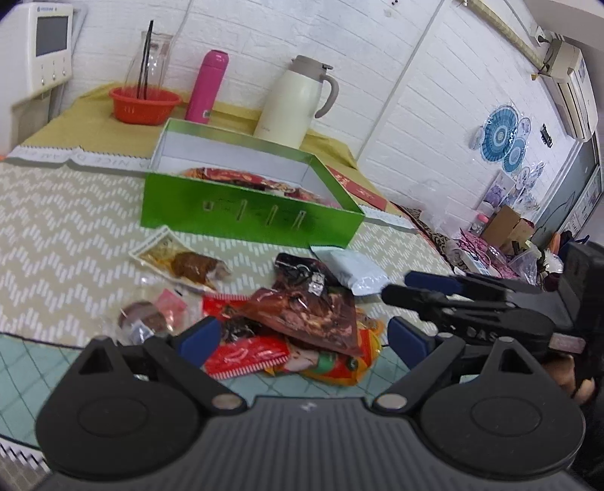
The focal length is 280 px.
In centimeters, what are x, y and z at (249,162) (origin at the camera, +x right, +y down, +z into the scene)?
(-11.2, -16.2, 48.6)

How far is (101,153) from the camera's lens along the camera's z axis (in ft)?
1.13

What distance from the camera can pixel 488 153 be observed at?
1.12 metres

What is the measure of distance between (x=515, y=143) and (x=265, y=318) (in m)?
1.60

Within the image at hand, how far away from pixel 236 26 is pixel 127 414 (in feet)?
2.65

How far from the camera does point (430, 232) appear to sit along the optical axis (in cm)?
96.8

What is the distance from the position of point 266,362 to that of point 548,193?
2.44m

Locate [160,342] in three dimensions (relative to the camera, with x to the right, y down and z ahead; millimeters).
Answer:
(-52, 31, 83)

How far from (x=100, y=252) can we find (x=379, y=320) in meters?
0.32

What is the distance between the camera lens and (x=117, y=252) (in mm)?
232

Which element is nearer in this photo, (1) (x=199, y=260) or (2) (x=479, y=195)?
(1) (x=199, y=260)

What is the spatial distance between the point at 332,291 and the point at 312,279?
0.079 ft

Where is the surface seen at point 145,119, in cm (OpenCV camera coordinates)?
(-35.9, -28.6, 48.5)

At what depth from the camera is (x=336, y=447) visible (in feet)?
0.15

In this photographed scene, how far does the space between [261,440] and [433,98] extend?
3.634 ft

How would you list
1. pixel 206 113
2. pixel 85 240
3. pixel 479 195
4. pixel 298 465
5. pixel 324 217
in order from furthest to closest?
1. pixel 479 195
2. pixel 206 113
3. pixel 324 217
4. pixel 85 240
5. pixel 298 465

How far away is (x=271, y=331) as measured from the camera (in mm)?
217

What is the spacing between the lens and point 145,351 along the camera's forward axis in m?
0.08

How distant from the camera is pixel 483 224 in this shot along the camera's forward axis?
1.44 m

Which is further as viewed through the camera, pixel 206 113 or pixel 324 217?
pixel 206 113

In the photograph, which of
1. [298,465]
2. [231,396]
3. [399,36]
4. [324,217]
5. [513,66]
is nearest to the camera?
[298,465]

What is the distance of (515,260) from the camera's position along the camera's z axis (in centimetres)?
119.7

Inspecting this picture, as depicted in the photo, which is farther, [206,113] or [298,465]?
[206,113]
